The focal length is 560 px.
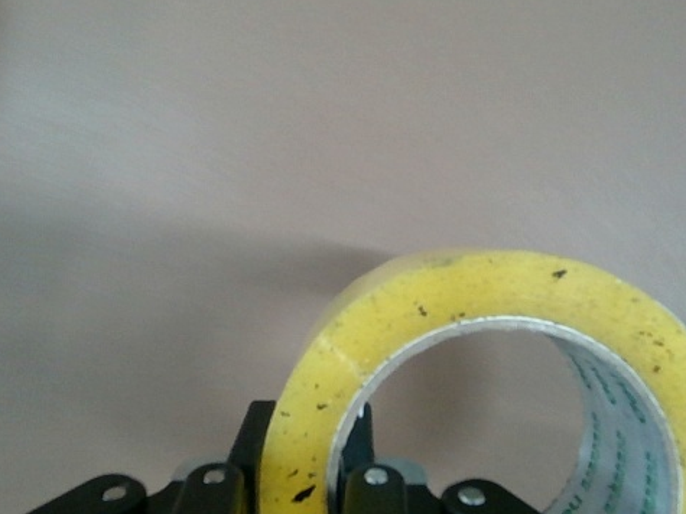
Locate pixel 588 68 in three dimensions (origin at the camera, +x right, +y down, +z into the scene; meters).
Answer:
(0.112, -0.086, 0.252)

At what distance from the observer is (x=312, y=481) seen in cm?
12.6

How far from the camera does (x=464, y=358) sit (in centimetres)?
25.6

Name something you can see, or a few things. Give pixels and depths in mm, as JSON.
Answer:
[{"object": "tape", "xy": [513, 286], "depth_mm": 124}]

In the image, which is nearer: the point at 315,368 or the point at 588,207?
the point at 315,368

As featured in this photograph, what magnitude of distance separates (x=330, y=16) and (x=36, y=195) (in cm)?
16.1

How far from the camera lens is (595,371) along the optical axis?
0.481 feet

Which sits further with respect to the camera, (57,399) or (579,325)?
(57,399)

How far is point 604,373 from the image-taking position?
13.8 cm

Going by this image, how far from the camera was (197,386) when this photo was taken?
0.261 m

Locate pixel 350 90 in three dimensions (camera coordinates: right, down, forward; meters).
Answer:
(0.003, -0.077, 0.256)

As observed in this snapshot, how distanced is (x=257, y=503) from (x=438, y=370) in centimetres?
14.3

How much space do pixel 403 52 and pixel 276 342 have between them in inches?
5.74

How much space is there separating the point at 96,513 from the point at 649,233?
9.61 inches

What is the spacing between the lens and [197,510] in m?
0.109

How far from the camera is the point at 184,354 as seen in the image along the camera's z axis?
261 mm

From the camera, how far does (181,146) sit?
0.852 ft
